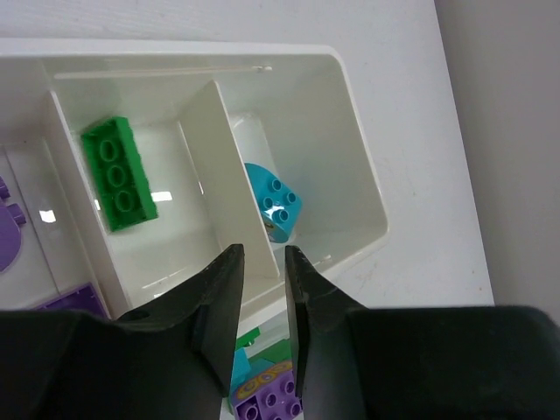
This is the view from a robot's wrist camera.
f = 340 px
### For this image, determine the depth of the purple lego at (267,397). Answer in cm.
around 21.9 centimeters

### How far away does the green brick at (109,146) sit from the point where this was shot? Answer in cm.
around 20.4 centimeters

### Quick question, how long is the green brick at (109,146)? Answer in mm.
around 63 millimeters

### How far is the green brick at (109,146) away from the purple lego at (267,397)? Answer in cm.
around 18.5 centimeters

